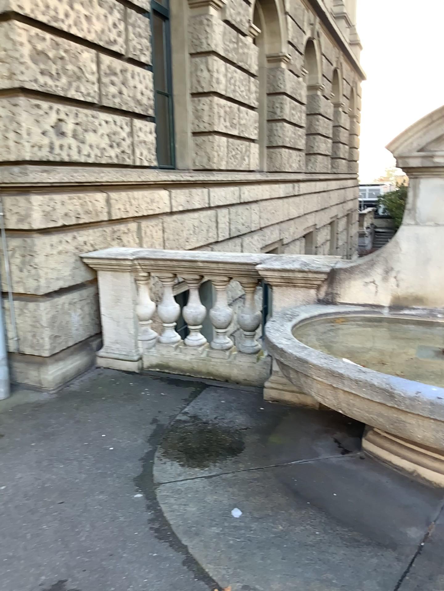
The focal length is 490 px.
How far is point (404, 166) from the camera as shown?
117 inches

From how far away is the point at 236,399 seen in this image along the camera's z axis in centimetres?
378

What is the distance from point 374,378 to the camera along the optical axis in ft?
7.07

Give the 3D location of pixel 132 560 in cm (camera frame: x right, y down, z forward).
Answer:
(-40, 122, 219)

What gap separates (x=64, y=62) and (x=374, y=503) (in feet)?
12.6

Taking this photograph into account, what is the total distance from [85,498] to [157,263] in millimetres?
2020

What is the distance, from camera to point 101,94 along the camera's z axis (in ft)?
14.5

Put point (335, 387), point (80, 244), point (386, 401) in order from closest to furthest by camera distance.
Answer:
point (386, 401) → point (335, 387) → point (80, 244)

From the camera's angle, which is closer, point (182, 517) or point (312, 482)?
point (182, 517)

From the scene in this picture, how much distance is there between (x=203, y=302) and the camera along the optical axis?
13.6ft

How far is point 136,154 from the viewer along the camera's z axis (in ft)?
16.3

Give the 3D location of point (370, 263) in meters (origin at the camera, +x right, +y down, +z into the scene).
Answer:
(1.01, -0.18, 3.33)

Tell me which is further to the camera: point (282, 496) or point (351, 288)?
point (351, 288)

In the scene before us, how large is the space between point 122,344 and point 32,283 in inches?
37.4

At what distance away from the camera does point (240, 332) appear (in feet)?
13.3

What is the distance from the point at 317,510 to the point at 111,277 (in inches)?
101

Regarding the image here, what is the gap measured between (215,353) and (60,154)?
206 cm

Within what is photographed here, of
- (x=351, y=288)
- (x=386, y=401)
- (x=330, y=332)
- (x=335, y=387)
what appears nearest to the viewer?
(x=386, y=401)

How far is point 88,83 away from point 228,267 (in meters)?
2.04

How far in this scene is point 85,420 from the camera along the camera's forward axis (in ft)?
11.4

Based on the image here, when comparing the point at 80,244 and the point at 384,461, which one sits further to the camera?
the point at 80,244

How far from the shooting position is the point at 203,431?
3301 mm

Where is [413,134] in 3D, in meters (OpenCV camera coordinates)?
(1.12, -0.90, 2.85)
